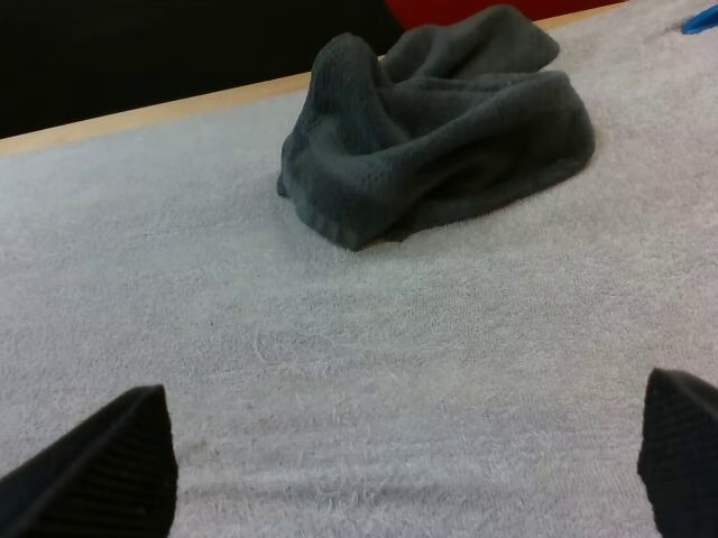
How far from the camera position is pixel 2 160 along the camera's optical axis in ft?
2.627

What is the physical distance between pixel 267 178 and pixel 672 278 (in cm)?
34.6

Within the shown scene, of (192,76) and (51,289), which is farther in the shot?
(192,76)

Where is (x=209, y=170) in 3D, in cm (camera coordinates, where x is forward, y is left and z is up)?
(64.4, 14.8, 10.2)

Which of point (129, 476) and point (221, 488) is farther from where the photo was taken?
point (221, 488)

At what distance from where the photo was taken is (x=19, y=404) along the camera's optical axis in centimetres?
49.2

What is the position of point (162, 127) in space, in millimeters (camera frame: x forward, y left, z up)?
(736, 219, 163)

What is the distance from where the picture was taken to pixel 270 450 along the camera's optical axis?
397 millimetres

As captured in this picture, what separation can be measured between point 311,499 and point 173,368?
157 mm

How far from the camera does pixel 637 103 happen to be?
0.523 m

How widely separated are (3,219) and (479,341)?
53.3cm

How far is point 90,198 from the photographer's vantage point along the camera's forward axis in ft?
2.209

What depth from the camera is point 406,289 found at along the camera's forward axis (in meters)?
0.456

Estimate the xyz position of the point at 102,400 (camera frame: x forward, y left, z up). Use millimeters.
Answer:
(469, 180, -83)

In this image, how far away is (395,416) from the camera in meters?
0.388

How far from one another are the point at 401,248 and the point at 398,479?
0.180 metres

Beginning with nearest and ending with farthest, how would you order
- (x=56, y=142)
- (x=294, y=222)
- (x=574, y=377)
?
(x=574, y=377) → (x=294, y=222) → (x=56, y=142)

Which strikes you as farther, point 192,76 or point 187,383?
point 192,76

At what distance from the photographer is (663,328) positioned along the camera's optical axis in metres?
0.377

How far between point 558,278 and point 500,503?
0.152 metres

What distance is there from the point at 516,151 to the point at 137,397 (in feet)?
1.380

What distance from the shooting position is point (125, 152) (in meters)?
0.721

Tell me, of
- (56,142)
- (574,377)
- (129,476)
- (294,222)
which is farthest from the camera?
(56,142)
